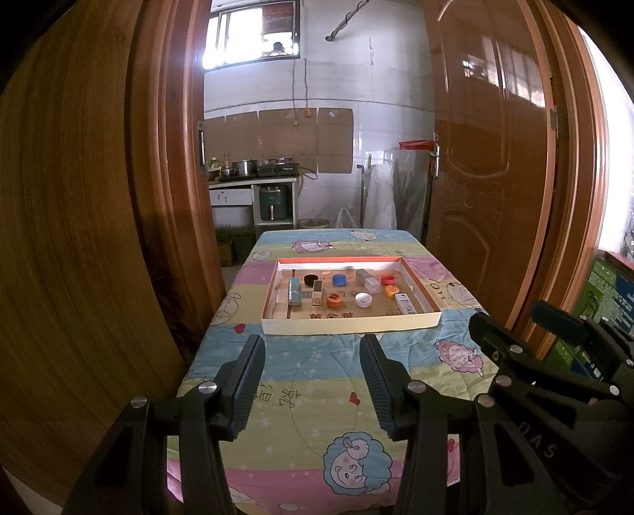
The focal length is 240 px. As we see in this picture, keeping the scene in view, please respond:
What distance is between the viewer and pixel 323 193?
7.435ft

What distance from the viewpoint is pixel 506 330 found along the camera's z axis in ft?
0.325

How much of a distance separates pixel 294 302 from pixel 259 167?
162.1 cm

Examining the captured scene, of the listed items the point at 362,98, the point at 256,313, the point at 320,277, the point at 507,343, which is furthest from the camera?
the point at 362,98

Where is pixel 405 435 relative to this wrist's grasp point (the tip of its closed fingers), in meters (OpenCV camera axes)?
(0.031, 0.019, -0.065)

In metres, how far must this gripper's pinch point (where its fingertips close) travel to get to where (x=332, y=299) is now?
0.318

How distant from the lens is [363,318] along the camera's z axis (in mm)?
369

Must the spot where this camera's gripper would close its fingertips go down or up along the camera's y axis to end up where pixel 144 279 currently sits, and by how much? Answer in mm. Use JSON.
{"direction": "up", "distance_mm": 32}

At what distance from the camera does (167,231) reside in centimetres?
30.4

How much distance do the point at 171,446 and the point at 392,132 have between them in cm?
259.0

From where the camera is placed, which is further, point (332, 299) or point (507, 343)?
point (332, 299)

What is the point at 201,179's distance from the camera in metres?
0.362

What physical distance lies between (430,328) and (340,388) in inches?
7.80

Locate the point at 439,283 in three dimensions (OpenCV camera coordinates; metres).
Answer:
(0.295, 0.014, 0.523)

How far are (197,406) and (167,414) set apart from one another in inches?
0.56

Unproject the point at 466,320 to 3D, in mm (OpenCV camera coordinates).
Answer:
(289, 83, 395)

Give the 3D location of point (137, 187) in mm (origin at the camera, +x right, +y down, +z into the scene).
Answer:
(-248, -124, 257)

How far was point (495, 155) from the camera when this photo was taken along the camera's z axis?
59.7 cm

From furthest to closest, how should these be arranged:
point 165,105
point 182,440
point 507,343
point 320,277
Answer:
point 320,277 → point 165,105 → point 507,343 → point 182,440

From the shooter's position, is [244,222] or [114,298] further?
[244,222]

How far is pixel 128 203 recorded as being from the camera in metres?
0.206

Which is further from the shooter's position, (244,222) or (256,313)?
(244,222)

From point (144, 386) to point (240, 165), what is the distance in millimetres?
1916

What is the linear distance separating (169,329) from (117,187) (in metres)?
0.208

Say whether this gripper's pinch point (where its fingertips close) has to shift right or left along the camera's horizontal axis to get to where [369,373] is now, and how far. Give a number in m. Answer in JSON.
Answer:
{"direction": "right", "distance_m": 0.025}

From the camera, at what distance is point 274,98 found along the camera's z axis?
1840 mm

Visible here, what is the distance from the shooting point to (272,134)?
6.596 ft
